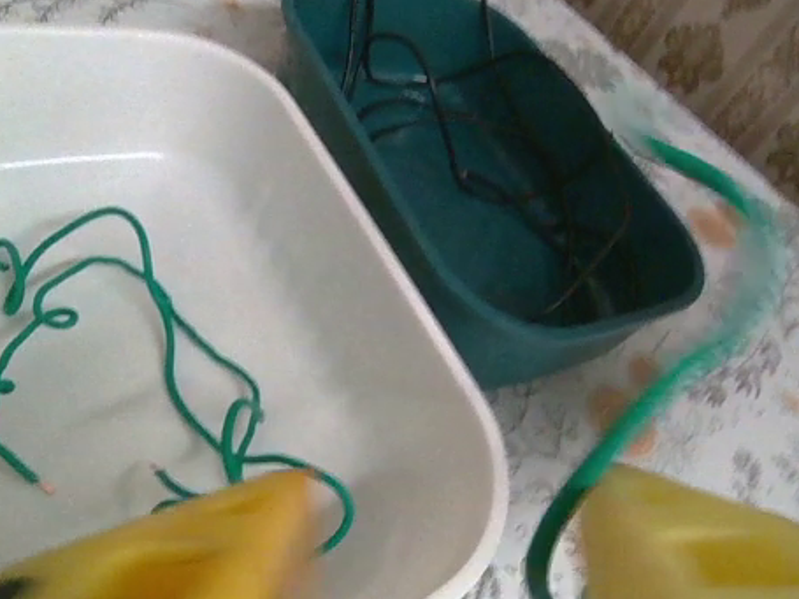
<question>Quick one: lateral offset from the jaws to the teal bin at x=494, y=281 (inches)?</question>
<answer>right 1.2</answer>
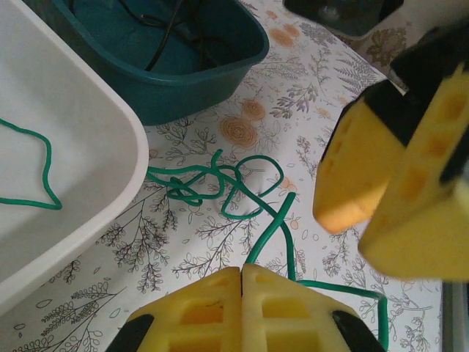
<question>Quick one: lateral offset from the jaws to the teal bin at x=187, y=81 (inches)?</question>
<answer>left 1.4</answer>
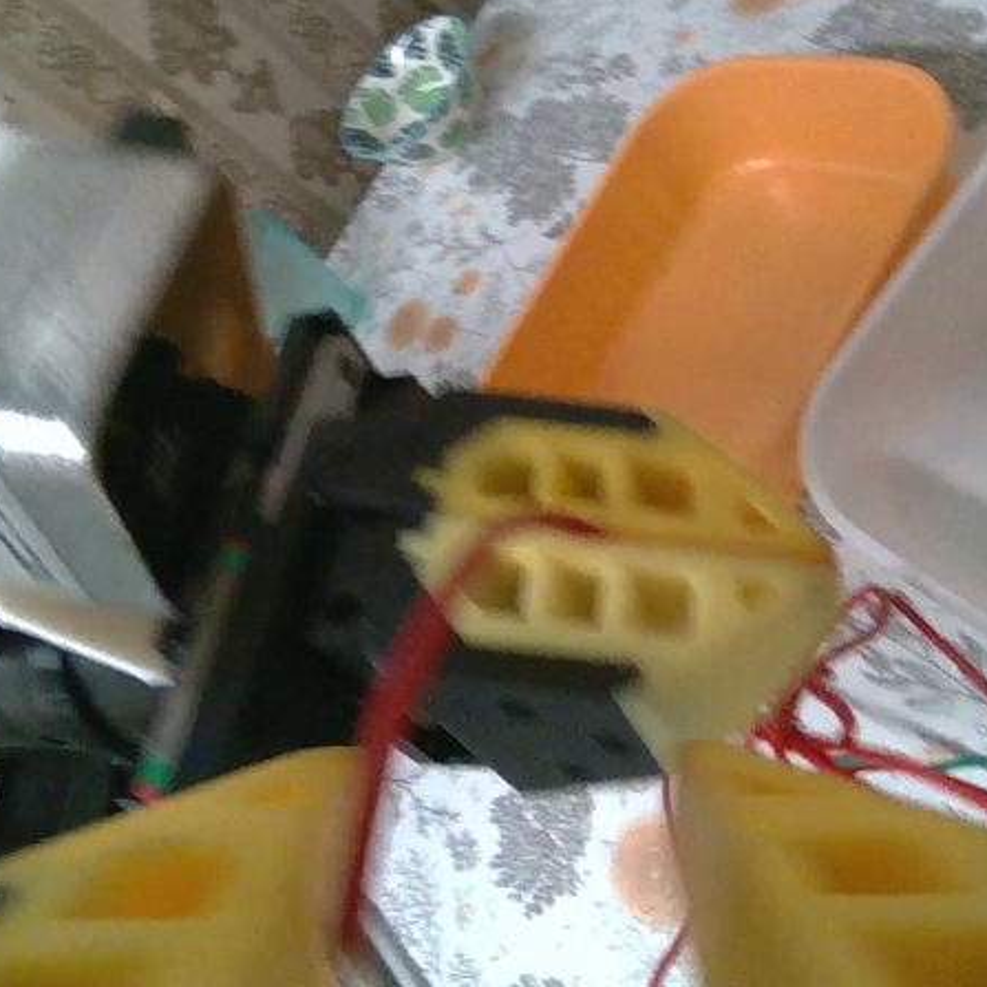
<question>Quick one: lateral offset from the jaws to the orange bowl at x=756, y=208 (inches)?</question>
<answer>right 5.2</answer>
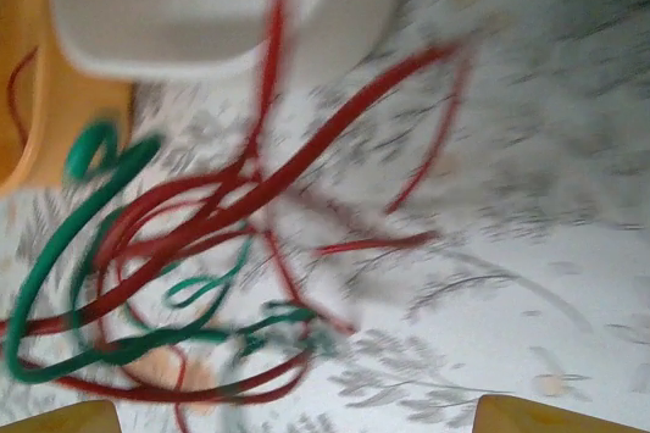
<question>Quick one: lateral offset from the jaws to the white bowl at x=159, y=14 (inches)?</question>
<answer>left 2.9</answer>
